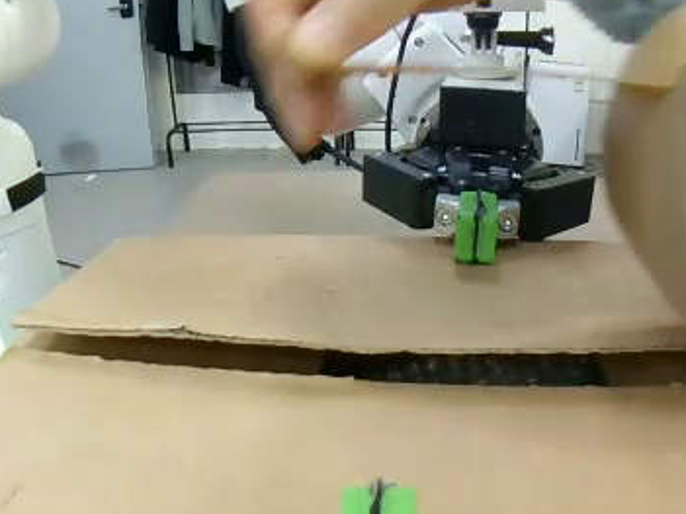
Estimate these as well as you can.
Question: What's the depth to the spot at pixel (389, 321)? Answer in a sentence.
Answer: The camera is separated from the spot at pixel (389, 321) by 24.6 centimeters.

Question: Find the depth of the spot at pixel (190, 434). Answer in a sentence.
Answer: The distance from the camera to the spot at pixel (190, 434) is 20.0 centimeters.

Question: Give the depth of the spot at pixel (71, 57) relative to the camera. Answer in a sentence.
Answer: Seen from the camera, the spot at pixel (71, 57) lies at a depth of 360.8 centimeters.

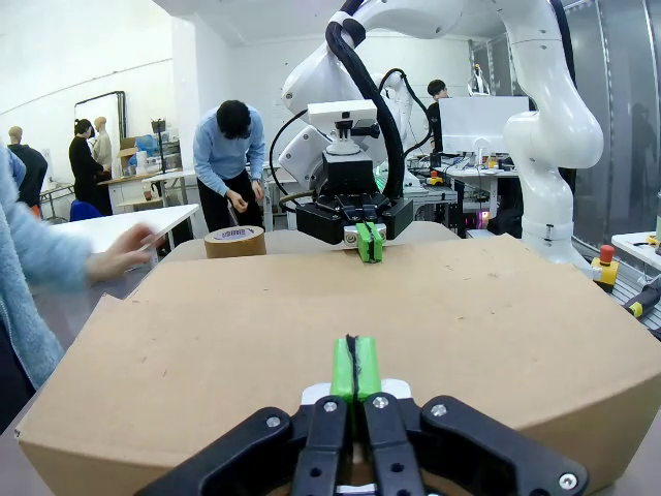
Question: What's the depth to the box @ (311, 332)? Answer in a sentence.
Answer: The camera is separated from the box @ (311, 332) by 18.9 centimeters.

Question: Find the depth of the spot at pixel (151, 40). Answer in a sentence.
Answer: The distance from the camera to the spot at pixel (151, 40) is 442.1 centimeters.

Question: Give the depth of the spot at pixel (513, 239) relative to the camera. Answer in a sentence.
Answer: Seen from the camera, the spot at pixel (513, 239) lies at a depth of 33.6 centimeters.

